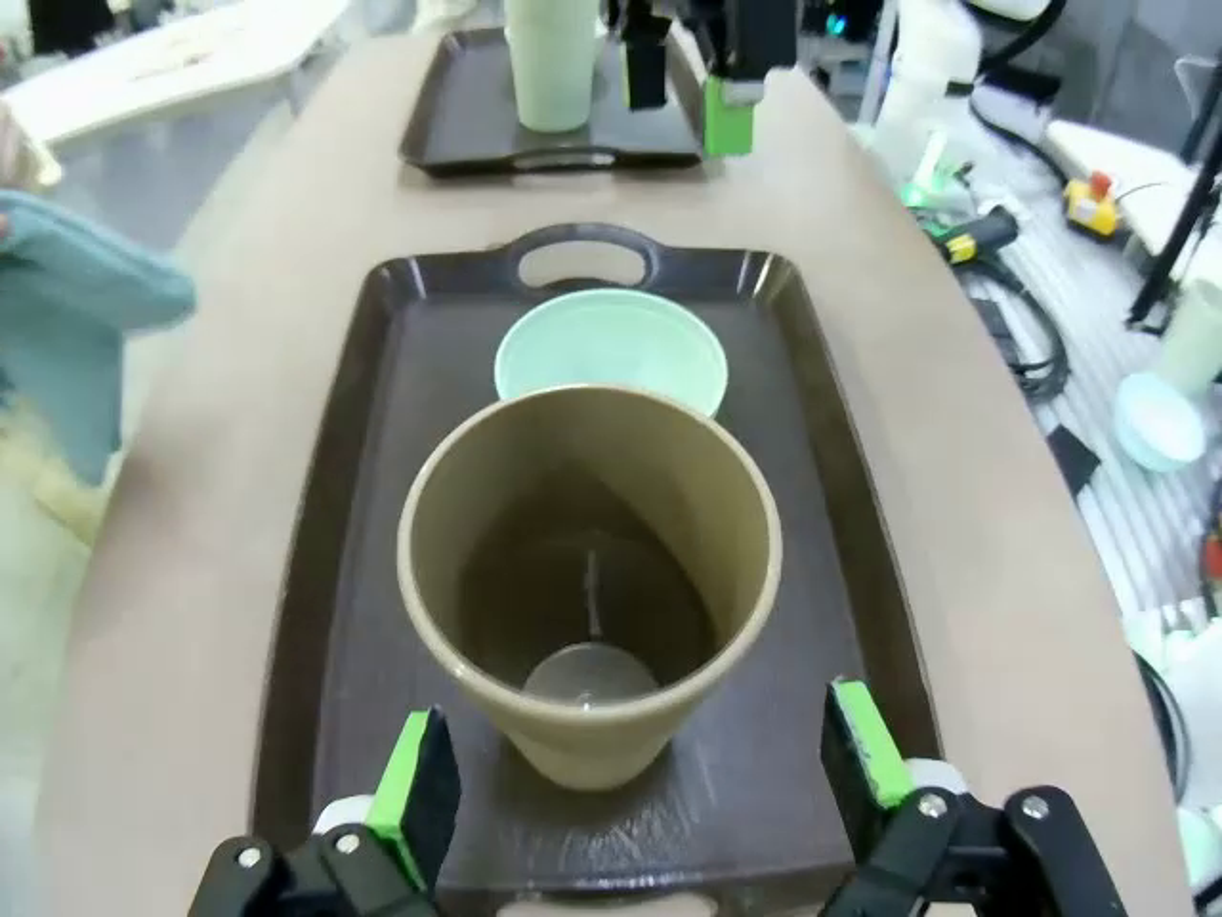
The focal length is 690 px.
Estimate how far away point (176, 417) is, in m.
0.39
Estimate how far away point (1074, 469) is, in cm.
54.3
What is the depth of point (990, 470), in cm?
37.7
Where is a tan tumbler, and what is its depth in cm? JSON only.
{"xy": [592, 530], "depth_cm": 23.6}
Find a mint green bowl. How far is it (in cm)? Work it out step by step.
Position in the image: (631, 339)
Edge pixels: (504, 338), (723, 357)
Size in pixels = √((723 - 504)² + (357 - 338)²) = 220 px
Real size ≈ 11.1 cm
Distance from the camera = focal length × real size / size in pixels = 690 × 11.1 / 220 = 34.8 cm
